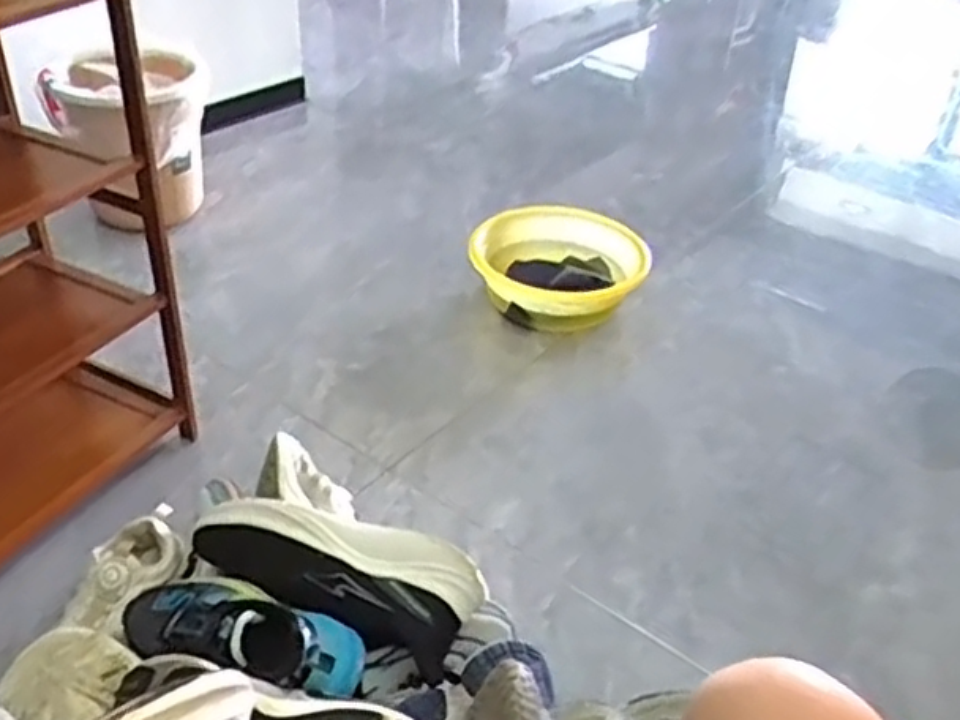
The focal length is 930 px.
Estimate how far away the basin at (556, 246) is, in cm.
158.0
